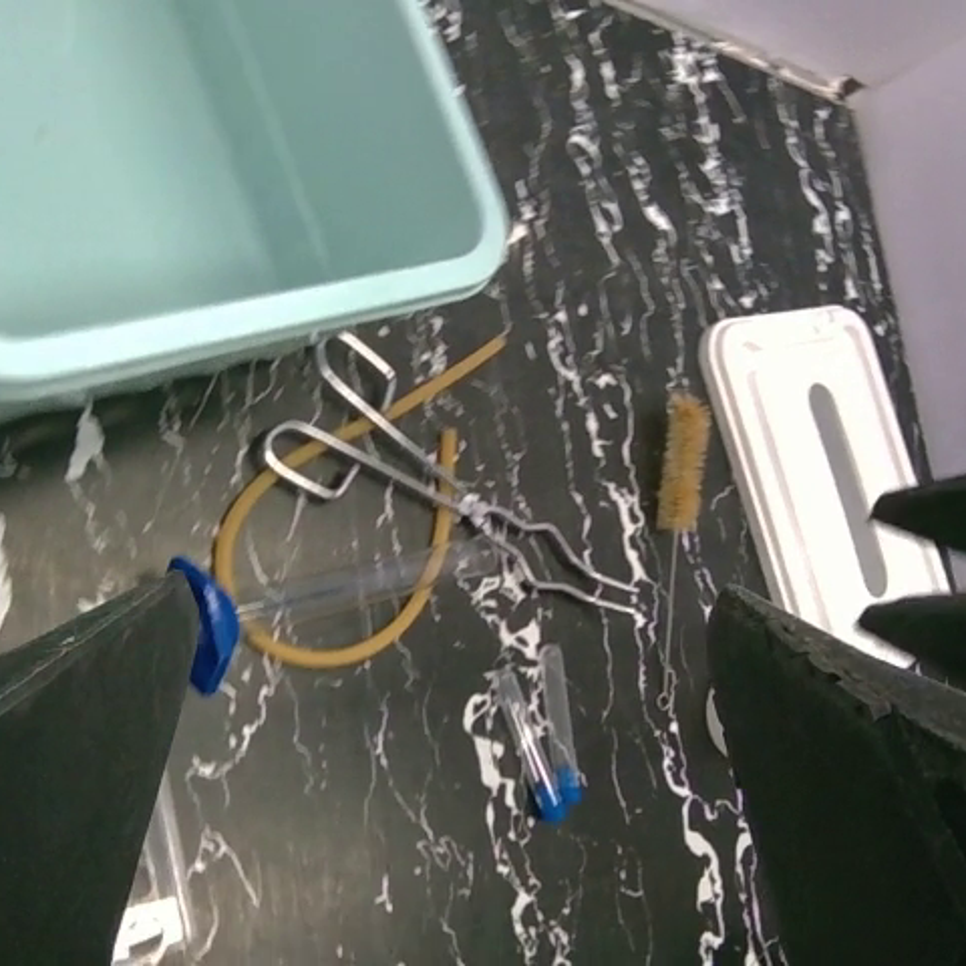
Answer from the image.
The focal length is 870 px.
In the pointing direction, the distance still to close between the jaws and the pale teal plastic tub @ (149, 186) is 11.3 in.
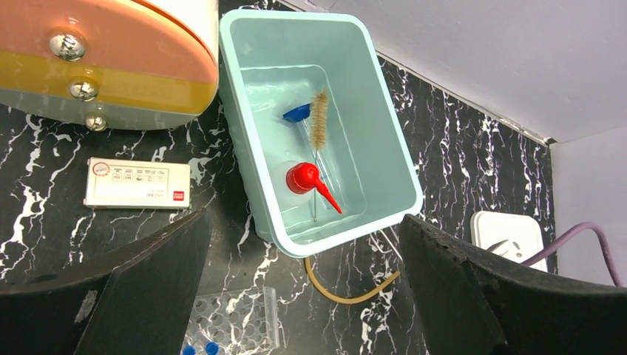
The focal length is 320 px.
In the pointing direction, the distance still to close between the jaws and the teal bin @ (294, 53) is 14.1 in.
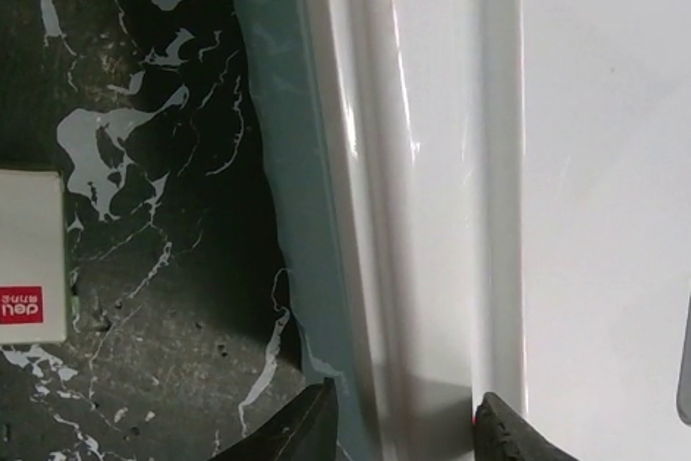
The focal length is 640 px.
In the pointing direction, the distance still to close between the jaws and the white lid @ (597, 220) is 1.2 in.
